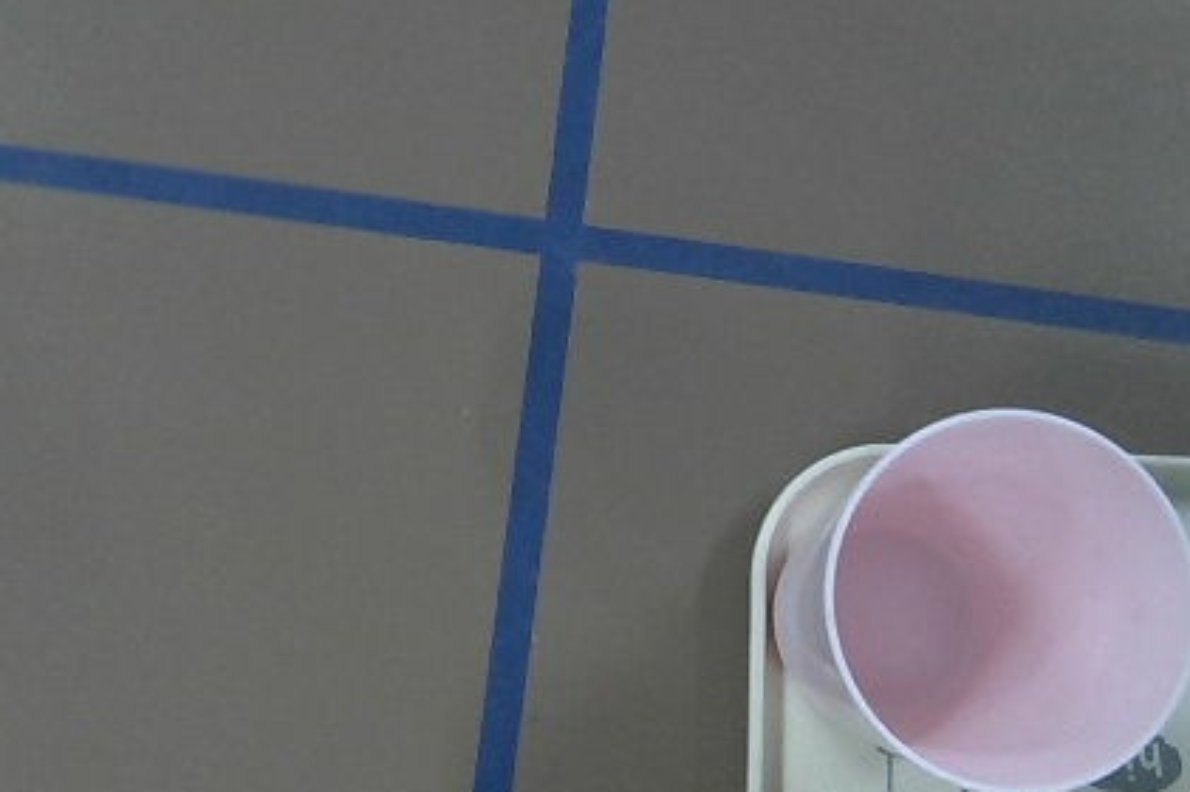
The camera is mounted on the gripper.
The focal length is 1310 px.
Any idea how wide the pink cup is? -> about 88 mm
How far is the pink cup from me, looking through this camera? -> about 327 mm
